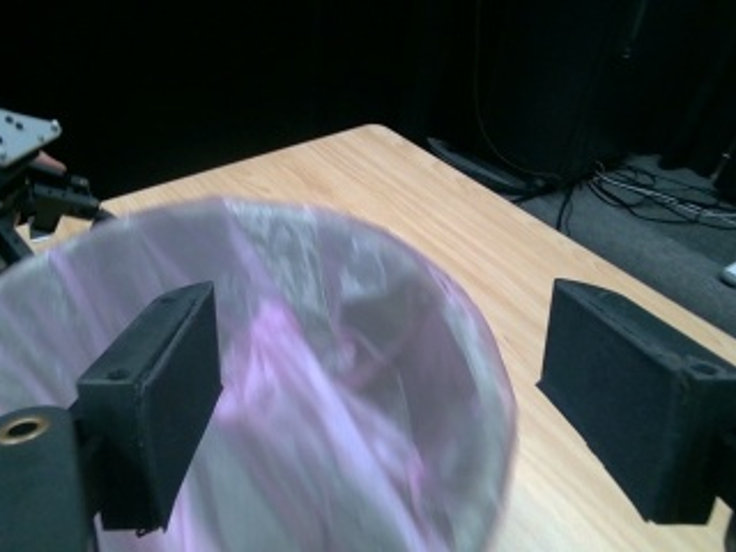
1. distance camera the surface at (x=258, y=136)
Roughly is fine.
1.62 metres
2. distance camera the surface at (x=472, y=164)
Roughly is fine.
1.85 metres
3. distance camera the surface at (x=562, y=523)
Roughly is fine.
0.35 metres
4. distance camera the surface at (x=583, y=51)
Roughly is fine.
1.50 metres
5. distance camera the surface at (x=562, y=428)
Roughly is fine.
0.40 metres
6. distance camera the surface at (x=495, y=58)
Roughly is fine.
1.61 metres
